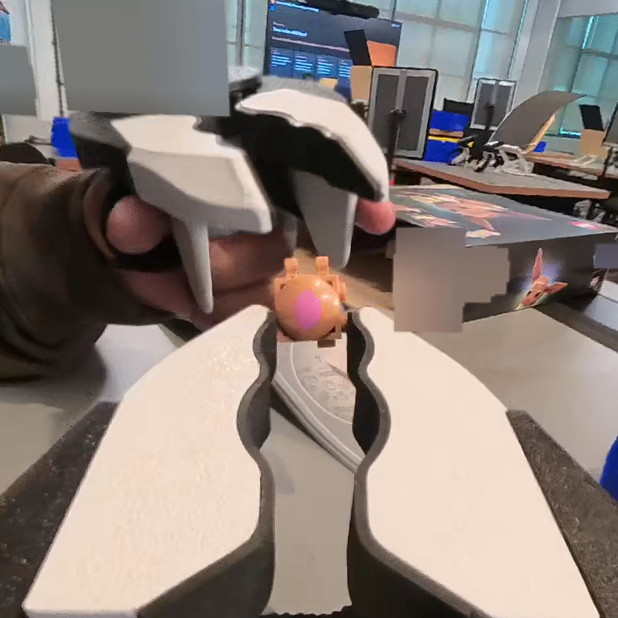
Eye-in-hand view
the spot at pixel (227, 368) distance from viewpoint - 10.3 centimeters.
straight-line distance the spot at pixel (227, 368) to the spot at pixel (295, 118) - 11.1 centimeters.
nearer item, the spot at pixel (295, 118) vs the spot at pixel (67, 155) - The spot at pixel (295, 118).
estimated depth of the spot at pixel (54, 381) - 33.8 centimeters.
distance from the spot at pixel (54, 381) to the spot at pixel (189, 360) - 27.0 centimeters.
